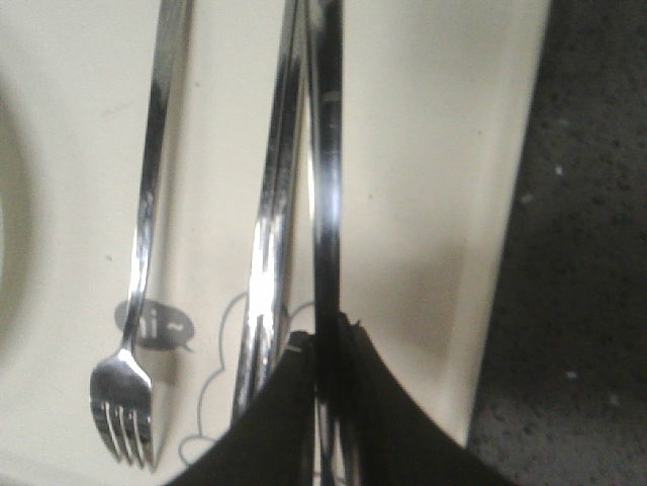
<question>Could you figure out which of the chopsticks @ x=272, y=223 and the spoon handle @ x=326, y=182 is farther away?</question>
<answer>the chopsticks</answer>
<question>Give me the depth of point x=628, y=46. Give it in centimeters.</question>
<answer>14.6 cm</answer>
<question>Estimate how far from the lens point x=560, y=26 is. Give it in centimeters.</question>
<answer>14.9 cm</answer>
